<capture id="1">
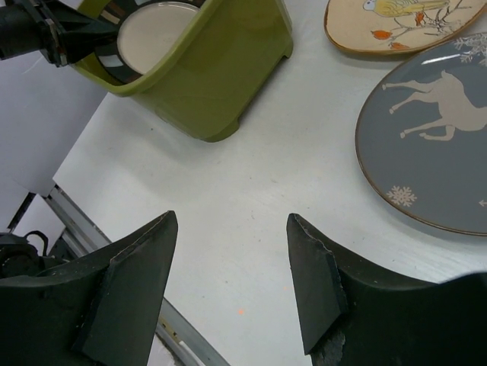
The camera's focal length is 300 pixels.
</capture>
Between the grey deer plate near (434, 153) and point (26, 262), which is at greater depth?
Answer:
point (26, 262)
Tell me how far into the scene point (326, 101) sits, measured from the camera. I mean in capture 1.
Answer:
15.7in
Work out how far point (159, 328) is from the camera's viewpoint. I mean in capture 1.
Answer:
15.6in
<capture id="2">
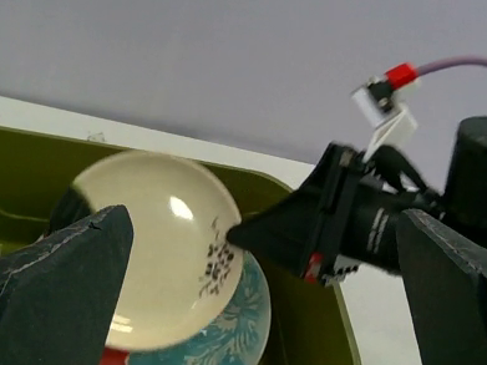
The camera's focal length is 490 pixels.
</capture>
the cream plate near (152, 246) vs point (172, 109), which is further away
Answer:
point (172, 109)
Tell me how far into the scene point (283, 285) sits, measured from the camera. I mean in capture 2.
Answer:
20.1in
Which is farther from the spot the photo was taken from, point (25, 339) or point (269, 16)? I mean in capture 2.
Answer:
point (269, 16)
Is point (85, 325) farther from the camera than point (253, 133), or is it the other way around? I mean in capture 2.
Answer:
point (253, 133)
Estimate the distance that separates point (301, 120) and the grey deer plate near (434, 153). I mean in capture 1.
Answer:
6.6in
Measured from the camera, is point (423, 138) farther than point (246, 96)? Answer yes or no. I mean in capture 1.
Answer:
no
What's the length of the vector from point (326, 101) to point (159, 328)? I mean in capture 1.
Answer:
14.9in
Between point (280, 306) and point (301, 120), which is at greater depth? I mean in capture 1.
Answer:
point (301, 120)
